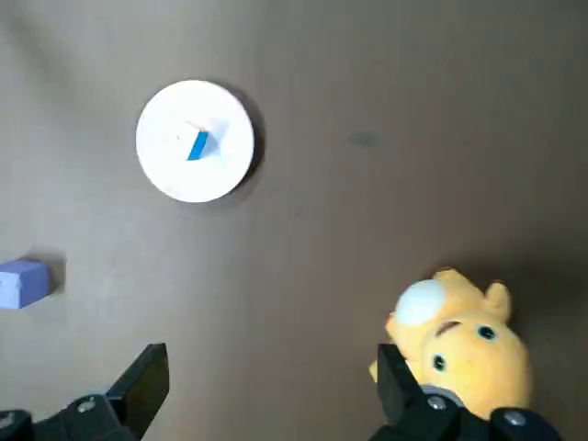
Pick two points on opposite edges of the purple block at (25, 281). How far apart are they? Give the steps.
True span ≈ 8.0 cm
Edges: (25, 260), (25, 306)
Apparent span = 306 − 260 = 46 px
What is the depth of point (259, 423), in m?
0.633
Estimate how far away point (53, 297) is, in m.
0.625
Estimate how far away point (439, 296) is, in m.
0.470
